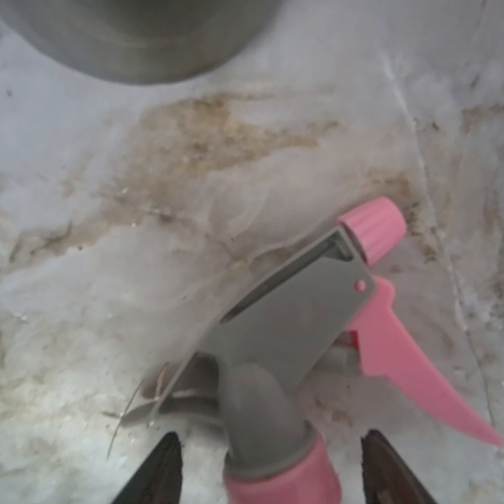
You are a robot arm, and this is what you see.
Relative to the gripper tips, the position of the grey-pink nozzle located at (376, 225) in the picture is higher.
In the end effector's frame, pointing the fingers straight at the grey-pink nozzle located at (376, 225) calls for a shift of 2.9 cm right and 5.4 cm up.
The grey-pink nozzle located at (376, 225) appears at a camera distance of 9.5 cm.
